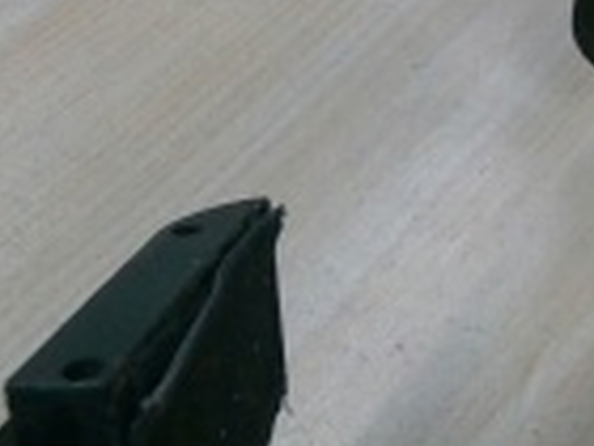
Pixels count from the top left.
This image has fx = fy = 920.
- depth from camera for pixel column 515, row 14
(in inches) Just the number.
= 6
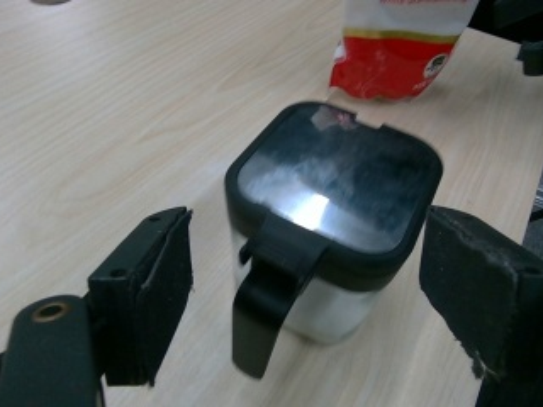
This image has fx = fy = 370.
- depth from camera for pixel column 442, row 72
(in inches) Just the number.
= 14
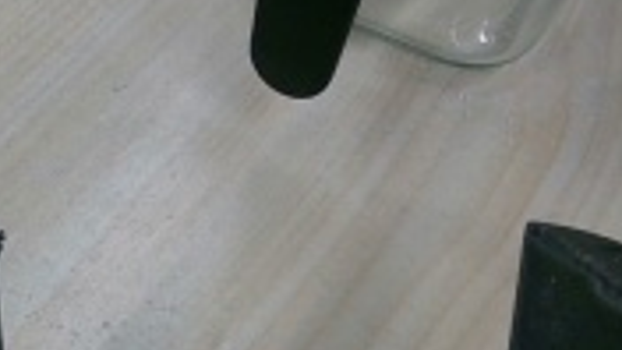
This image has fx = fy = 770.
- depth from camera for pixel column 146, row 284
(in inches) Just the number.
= 5
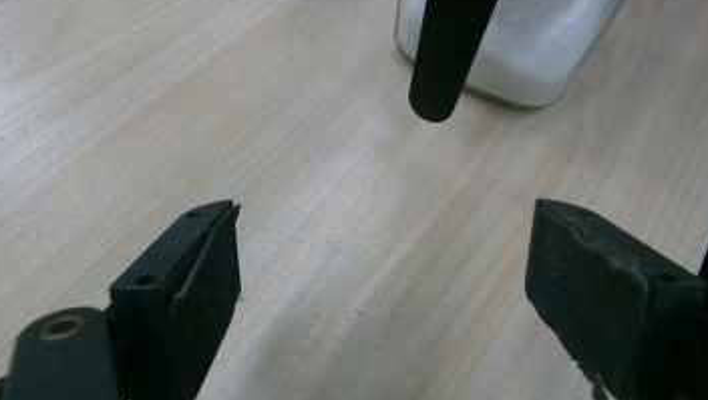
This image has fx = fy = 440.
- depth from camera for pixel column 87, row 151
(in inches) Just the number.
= 6
